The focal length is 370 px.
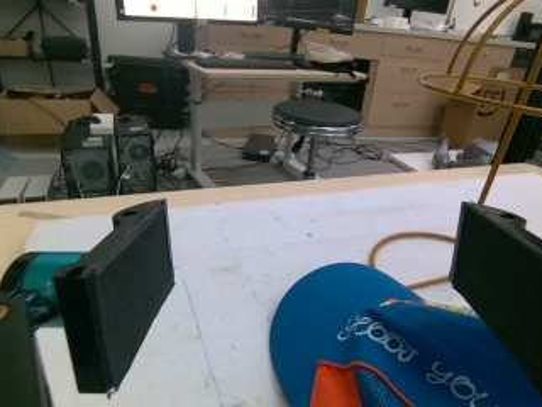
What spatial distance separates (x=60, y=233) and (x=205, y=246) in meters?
0.151

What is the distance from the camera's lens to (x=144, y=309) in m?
0.081

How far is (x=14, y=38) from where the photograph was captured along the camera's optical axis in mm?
2451

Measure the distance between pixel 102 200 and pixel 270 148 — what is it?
202.9 centimetres

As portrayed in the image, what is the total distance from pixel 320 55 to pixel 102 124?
990 millimetres

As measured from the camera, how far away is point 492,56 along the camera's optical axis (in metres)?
2.994

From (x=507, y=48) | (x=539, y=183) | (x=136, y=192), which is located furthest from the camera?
(x=507, y=48)

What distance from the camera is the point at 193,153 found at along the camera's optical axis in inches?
74.26

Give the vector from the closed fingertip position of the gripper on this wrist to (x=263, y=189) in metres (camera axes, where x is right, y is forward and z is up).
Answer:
(-0.022, 0.415, 0.028)

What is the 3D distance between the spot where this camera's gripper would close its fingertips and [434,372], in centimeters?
12.9

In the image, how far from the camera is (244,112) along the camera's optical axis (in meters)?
1.964

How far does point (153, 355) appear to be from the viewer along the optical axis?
0.254m

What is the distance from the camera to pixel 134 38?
270.7 cm

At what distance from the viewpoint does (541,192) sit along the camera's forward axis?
582 mm

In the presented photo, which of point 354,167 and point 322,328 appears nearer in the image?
point 322,328

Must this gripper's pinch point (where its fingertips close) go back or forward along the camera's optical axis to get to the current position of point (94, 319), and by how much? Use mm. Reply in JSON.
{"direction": "back", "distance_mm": 51}

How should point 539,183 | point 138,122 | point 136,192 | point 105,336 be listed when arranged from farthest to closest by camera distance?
1. point 138,122
2. point 136,192
3. point 539,183
4. point 105,336

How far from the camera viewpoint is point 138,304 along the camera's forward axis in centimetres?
7.8

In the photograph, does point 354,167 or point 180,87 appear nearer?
point 354,167

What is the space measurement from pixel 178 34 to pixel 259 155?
0.908 m

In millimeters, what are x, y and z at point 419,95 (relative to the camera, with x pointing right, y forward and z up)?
(1216, 2992, 884)

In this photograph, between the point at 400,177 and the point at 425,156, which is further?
the point at 425,156

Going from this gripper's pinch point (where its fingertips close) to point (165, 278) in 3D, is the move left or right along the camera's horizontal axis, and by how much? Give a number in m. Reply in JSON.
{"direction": "left", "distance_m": 0.038}

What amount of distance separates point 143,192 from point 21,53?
159.9 cm

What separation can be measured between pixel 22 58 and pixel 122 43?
2.135 feet

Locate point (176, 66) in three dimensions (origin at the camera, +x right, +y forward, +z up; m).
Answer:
(-0.655, 2.564, 0.950)

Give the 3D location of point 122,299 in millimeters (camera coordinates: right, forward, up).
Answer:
(-29, 71, -18)
